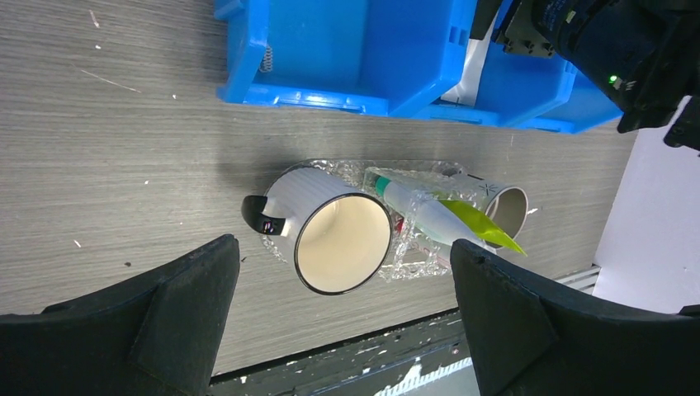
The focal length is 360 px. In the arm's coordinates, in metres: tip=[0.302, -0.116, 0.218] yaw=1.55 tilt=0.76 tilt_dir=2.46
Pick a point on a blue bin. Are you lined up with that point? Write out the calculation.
Blue bin: pixel (368, 55)
Where the gripper would land, going straight down: (231, 161)
Gap right in the image ≈ 0.131 m
Gap up in the image ≈ 0.093 m
Image right, in the arm's axes = (cos(yaw), sin(yaw)) = (cos(1.55), sin(1.55)) = (0.021, 1.000)
Image up, in the arm's axes = (-sin(yaw), cos(yaw)) = (-1.000, 0.021)
Move = gap right × image right + gap up × image up = 0.131 × (0.021, 1.000) + 0.093 × (-1.000, 0.021) = (-0.090, 0.133) m
Target = tip + move = (0.302, -0.116) + (-0.090, 0.133) = (0.212, 0.017) m
Distance to move = √((-0.090)² + 0.133²) = 0.161 m
Lined up (within 0.02 m)? 0.161 ≥ 0.02, so no
